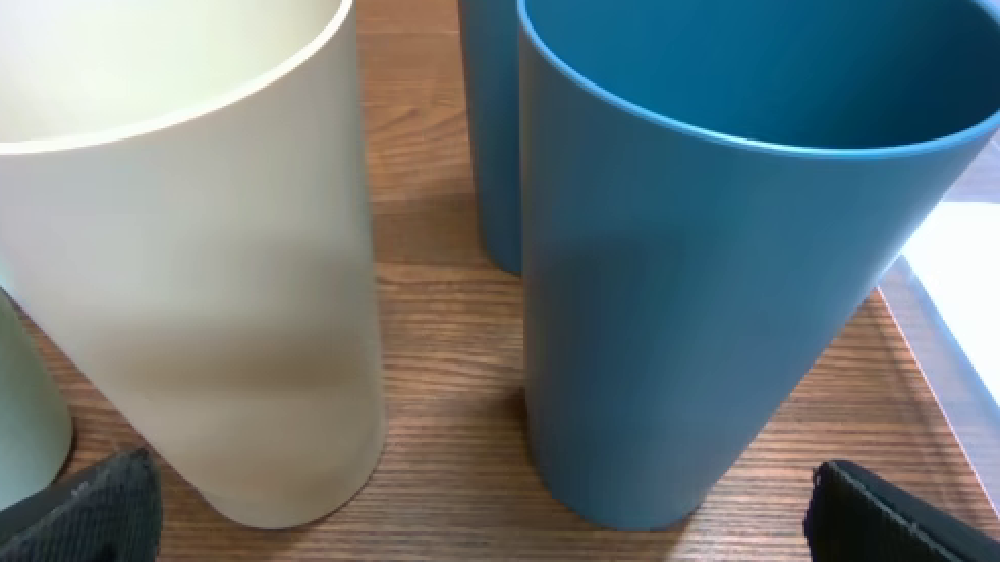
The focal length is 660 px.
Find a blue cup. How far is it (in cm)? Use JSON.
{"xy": [774, 80], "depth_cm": 16.8}
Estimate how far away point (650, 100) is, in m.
0.178
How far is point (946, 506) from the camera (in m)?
0.223
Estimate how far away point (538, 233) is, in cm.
14.5
